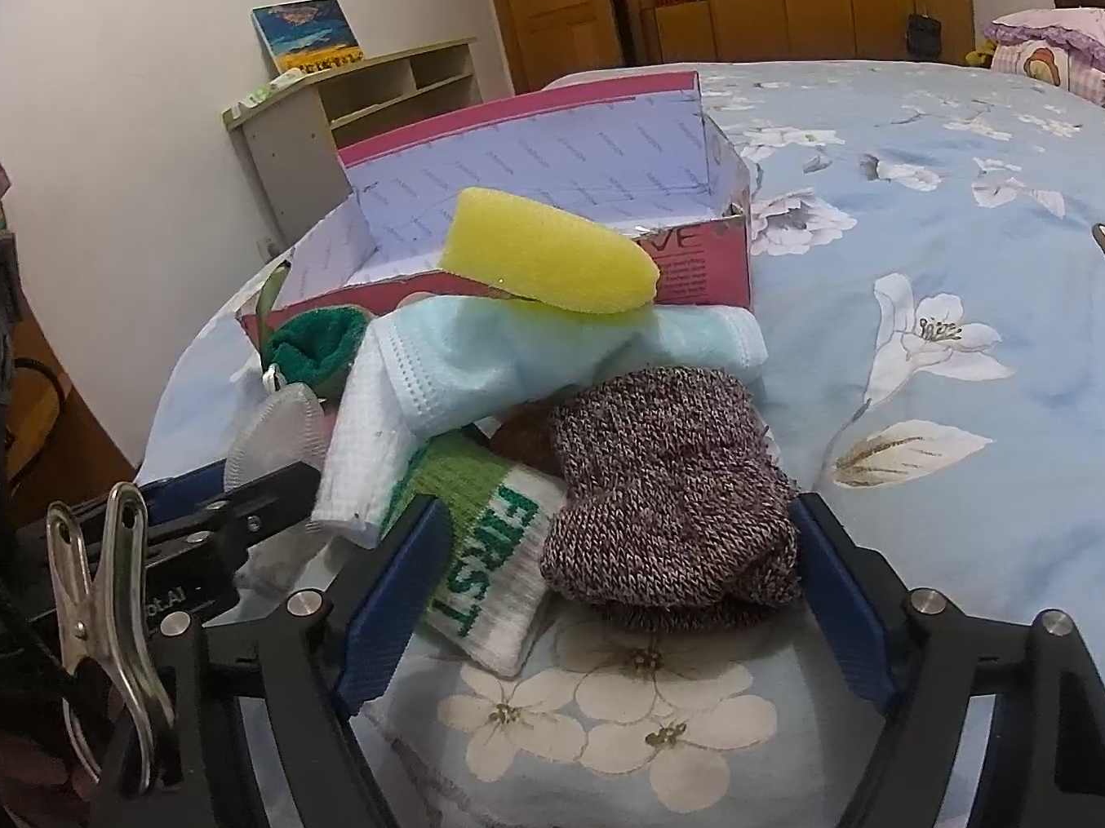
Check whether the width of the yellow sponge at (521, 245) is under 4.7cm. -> yes
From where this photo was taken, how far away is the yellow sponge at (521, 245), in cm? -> about 12.4cm
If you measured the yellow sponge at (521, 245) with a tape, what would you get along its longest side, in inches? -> about 2.2in
